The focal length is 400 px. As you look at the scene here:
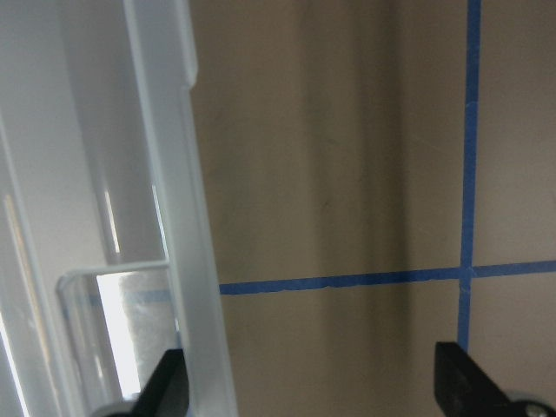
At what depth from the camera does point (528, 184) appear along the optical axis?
1.044ft

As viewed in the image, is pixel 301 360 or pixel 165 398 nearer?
pixel 165 398

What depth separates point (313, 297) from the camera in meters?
0.332

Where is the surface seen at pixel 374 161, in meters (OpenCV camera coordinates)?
(0.073, -0.036, 0.310)

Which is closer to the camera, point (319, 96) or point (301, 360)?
point (319, 96)

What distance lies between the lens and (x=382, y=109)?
30.2 cm

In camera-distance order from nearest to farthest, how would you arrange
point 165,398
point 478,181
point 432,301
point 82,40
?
point 165,398, point 82,40, point 478,181, point 432,301

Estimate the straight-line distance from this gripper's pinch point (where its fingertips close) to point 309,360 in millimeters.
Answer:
198

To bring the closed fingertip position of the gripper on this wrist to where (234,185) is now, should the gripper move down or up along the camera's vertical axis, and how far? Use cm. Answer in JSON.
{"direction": "up", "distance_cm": 7.5}

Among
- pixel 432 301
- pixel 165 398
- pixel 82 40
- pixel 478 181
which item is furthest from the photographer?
pixel 432 301

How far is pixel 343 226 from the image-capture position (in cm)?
32.0

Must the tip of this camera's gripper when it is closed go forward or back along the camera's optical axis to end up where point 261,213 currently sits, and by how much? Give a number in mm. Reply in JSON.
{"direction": "forward", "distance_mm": 155}

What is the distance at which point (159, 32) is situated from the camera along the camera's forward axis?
0.285 metres

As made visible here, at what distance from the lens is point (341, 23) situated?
288 mm

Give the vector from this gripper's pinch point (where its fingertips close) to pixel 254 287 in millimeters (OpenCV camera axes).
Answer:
(-33, 7, 168)

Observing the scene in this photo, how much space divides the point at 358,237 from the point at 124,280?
18.9cm

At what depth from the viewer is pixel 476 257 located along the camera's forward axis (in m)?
0.329

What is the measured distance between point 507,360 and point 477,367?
10.93 inches

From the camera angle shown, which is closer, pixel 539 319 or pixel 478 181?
pixel 478 181

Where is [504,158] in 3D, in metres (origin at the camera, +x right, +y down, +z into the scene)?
(0.174, -0.039, 0.313)

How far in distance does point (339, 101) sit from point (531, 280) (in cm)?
21.9

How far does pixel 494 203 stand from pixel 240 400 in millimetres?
268

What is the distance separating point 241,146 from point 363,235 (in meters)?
0.119

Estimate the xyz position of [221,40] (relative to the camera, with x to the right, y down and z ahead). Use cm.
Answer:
(-4.2, -12.0, 28.8)

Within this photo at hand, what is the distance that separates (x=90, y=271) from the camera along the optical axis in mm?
318

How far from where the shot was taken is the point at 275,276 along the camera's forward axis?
1.073ft

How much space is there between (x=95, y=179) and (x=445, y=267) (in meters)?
0.284
